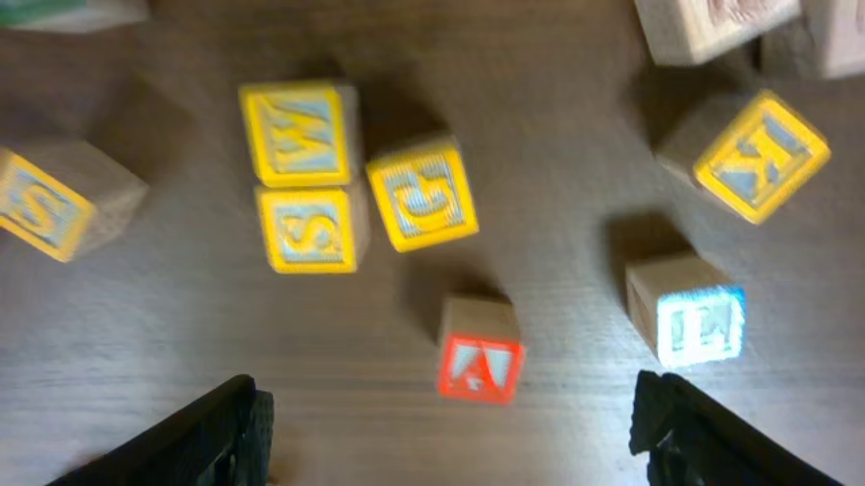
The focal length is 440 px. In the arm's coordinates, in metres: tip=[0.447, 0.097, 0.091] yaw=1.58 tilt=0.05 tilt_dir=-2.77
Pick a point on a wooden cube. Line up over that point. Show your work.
Wooden cube: at (481, 339)
Where the gripper would land: (434, 237)
Gap right in the picture ≈ 0.020 m
Gap up in the picture ≈ -0.029 m
Picture right, in the arm's axes = (cos(yaw), sin(yaw)) = (cos(1.58), sin(1.58)) = (-0.009, 1.000)
Picture up, in the arm's axes = (-sin(yaw), cos(yaw)) = (-1.000, -0.009)
Move = gap right * picture right + gap up * picture up = 0.020 * (-0.009, 1.000) + (-0.029) * (-1.000, -0.009) = (0.029, 0.020) m
New position = tip + move = (0.447, 0.097) + (0.029, 0.020) = (0.476, 0.117) m
Distance to move = sqrt(0.029^2 + 0.020^2) = 0.035 m
Already lined up (within 0.02 m)? 0.035 >= 0.02, so no
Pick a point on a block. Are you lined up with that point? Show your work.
Block: at (419, 181)
Where the gripper would land: (434, 237)
Gap right in the picture ≈ -0.005 m
Gap up in the picture ≈ 0.033 m
Picture right, in the arm's axes = (cos(yaw), sin(yaw)) = (cos(1.58), sin(1.58)) = (-0.009, 1.000)
Picture up, in the arm's axes = (-sin(yaw), cos(yaw)) = (-1.000, -0.009)
Move = gap right * picture right + gap up * picture up = -0.005 * (-0.009, 1.000) + 0.033 * (-1.000, -0.009) = (-0.033, -0.005) m
New position = tip + move = (0.447, 0.097) + (-0.033, -0.005) = (0.414, 0.092) m
Distance to move = sqrt((-0.033)^2 + (-0.005)^2) = 0.033 m
Lined up (within 0.02 m)? 0.033 >= 0.02, so no
